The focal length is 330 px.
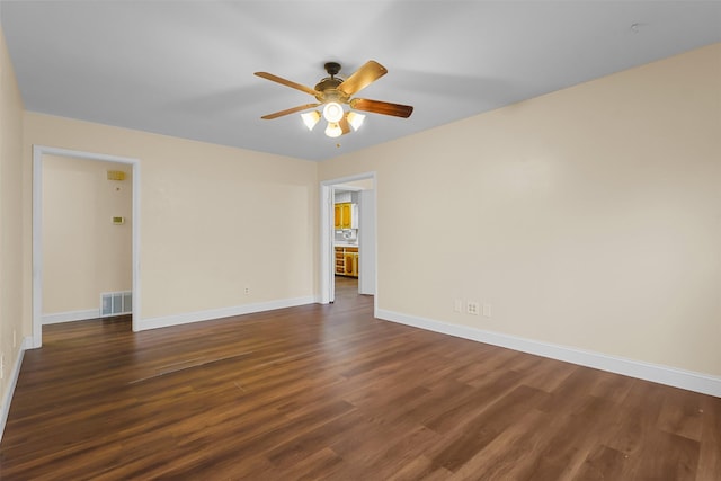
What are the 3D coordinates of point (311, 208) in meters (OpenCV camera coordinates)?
(-0.86, -0.56, 5.84)

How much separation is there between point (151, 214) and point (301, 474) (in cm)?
383

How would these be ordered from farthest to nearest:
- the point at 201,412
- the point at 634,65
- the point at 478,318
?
the point at 478,318
the point at 634,65
the point at 201,412

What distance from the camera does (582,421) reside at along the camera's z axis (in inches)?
81.5

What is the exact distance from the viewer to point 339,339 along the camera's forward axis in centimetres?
374

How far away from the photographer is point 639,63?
102 inches

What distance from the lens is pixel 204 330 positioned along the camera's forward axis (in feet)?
13.5

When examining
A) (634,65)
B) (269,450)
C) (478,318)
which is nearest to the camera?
(269,450)

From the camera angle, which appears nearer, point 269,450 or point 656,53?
point 269,450

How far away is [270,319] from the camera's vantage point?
468 cm

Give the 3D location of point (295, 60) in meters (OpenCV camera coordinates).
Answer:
(-0.48, -1.34, 2.47)

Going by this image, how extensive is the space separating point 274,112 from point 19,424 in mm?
3110

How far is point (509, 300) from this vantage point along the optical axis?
3445mm

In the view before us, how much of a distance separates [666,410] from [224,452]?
277cm

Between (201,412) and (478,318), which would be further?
(478,318)

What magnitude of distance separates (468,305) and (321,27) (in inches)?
120

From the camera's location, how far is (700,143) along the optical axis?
2.41 metres

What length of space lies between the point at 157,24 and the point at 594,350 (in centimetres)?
413

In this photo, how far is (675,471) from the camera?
1.64 m

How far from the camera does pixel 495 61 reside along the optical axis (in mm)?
2525

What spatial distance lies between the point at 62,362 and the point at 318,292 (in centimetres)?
346

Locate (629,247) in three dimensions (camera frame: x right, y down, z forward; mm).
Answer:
(2196, 55, 2707)
